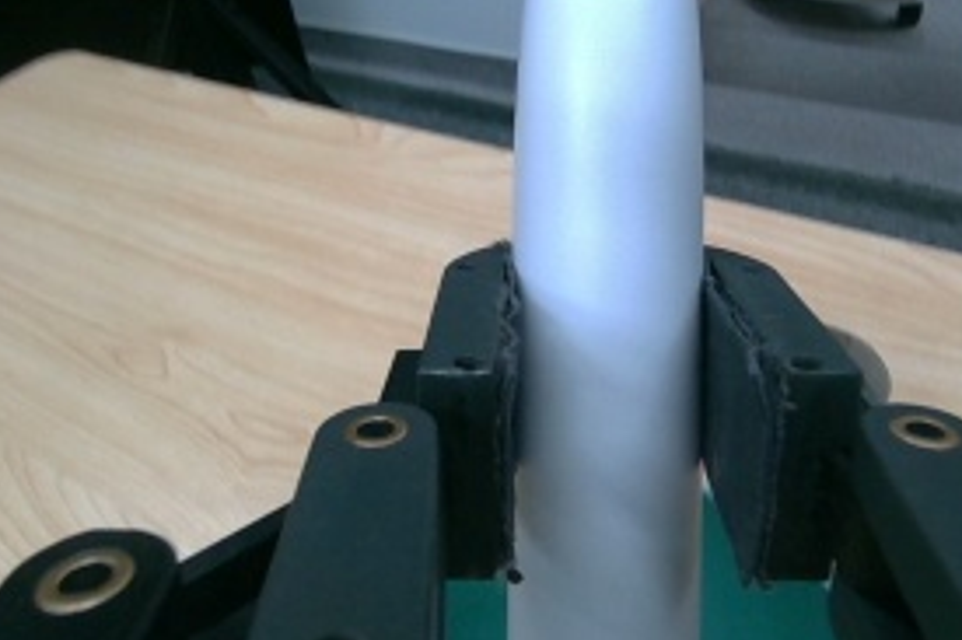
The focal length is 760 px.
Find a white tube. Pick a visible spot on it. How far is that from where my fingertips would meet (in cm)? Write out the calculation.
Where the fingertips would meet: at (597, 306), depth ≈ 11.2 cm
White tube: at (606, 197), depth ≈ 8.8 cm
Ahead = object depth - fingertip depth = 8.8 - 11.2 = -2.4 cm
Right of the fingertips ≈ -0.1 cm
Down from the fingertips ≈ -1.4 cm
Straight-line distance = √(ahead² + right² + down²) = √((-2.4)² + (-0.1)² + (-1.4)²) = 2.8 cm
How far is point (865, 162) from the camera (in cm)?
131.3
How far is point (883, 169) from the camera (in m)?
1.29
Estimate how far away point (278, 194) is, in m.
0.39
